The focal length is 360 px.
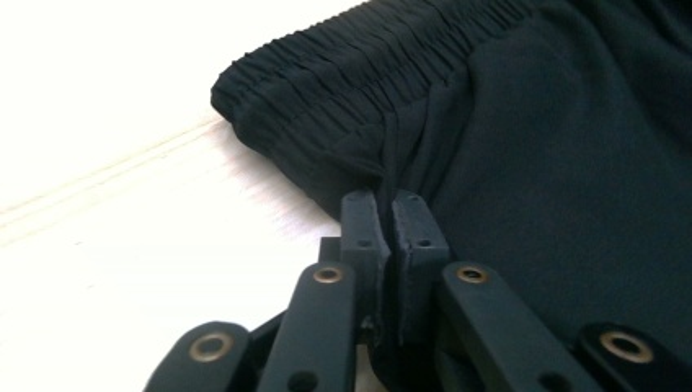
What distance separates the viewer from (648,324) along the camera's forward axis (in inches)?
4.48

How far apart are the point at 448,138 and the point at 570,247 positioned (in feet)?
0.203

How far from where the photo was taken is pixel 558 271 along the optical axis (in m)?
0.120

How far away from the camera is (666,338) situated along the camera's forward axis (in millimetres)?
111

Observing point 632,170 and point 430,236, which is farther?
point 632,170

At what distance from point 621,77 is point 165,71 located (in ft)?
0.739

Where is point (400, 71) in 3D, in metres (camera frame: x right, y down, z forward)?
(0.025, -0.058, 0.163)

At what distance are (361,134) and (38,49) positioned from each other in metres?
0.149

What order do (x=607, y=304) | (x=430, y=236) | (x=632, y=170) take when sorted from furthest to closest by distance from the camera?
1. (x=632, y=170)
2. (x=607, y=304)
3. (x=430, y=236)

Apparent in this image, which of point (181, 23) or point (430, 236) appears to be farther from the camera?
point (181, 23)

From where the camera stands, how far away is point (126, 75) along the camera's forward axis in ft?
0.504

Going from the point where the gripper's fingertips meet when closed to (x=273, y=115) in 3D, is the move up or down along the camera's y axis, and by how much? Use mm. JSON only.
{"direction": "up", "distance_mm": 36}

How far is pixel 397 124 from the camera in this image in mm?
137

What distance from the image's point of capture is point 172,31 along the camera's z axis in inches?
6.61

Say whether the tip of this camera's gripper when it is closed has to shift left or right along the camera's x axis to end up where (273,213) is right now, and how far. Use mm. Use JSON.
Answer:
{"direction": "left", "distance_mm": 37}

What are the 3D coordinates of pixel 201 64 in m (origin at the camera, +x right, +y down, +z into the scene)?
(-0.066, -0.060, 0.162)

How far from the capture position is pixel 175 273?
0.399 ft

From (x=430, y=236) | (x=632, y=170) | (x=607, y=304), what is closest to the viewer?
(x=430, y=236)

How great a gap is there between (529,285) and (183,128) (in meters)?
0.143

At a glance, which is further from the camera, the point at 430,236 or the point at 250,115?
the point at 250,115

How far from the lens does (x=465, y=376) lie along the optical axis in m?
0.072

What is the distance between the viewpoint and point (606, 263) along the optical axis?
12.6cm

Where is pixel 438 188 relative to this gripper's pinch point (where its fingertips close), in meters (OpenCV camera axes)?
(0.025, -0.010, 0.018)

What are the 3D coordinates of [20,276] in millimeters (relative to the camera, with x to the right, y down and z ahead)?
(-106, 26, 115)

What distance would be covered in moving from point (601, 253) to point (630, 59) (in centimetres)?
12.4

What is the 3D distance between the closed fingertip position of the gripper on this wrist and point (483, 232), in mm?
40

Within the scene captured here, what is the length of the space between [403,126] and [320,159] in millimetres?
43
